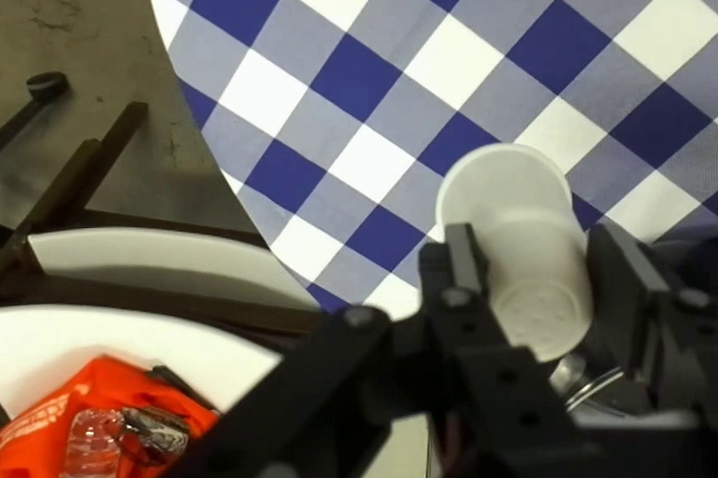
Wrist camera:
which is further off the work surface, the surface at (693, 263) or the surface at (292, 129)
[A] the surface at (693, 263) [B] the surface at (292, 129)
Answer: [A] the surface at (693, 263)
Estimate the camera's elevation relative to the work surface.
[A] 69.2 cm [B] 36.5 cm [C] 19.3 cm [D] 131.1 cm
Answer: [B] 36.5 cm
